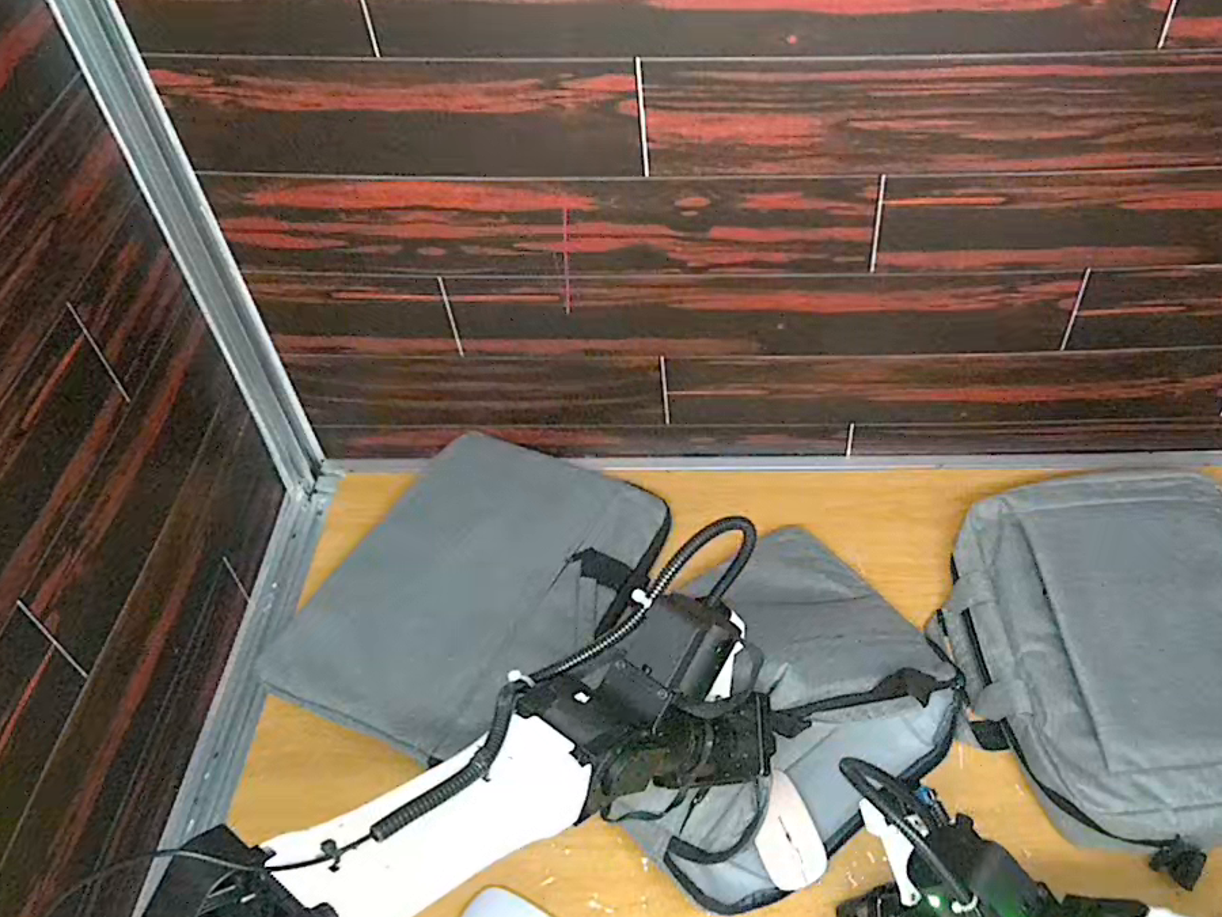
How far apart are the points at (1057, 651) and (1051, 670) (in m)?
0.020
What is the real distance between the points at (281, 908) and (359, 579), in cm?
68.4
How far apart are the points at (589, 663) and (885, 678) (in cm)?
30.9
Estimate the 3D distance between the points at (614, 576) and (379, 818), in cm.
61.6
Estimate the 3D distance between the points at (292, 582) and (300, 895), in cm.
76.2
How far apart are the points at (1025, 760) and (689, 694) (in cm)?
41.1
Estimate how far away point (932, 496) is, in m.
1.214
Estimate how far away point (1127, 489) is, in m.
1.110
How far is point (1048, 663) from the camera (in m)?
0.975
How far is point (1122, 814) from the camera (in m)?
0.854
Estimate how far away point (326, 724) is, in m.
0.985
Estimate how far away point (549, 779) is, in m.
0.557
